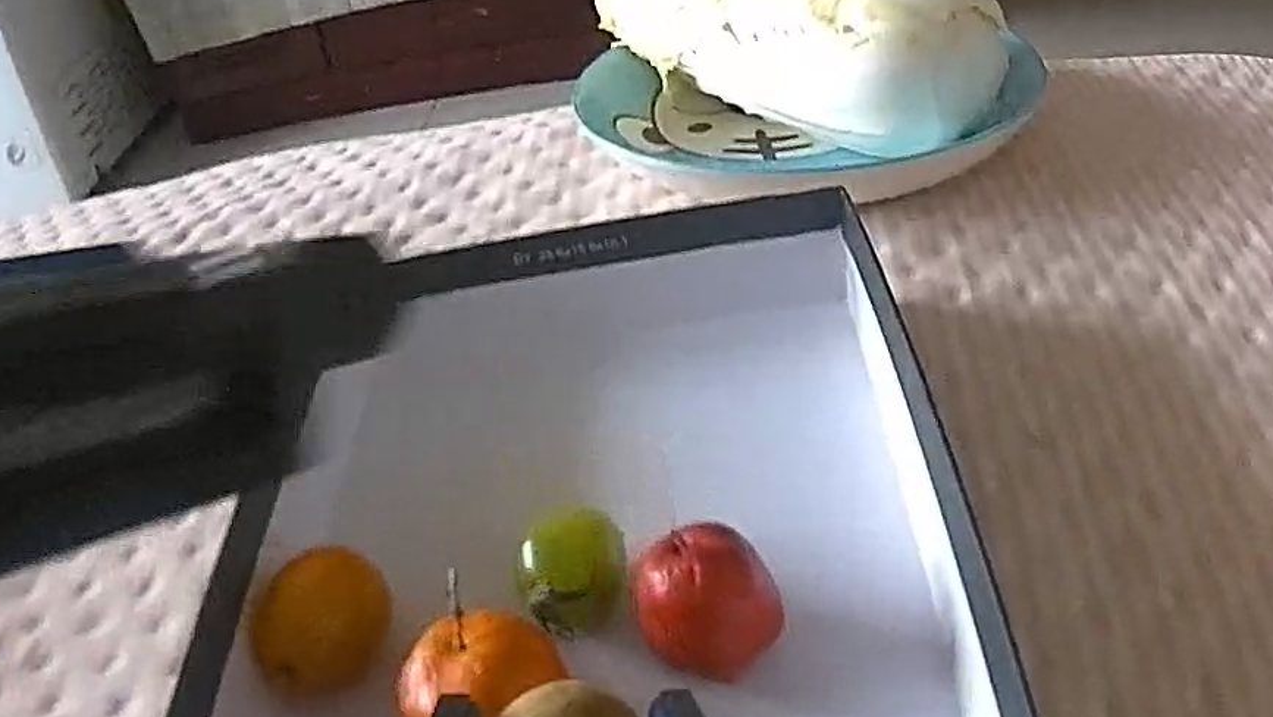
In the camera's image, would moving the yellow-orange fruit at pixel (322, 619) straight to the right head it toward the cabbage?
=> yes
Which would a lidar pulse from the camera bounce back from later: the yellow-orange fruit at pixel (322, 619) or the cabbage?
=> the cabbage
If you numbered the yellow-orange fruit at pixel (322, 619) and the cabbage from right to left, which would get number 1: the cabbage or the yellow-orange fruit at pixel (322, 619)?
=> the cabbage
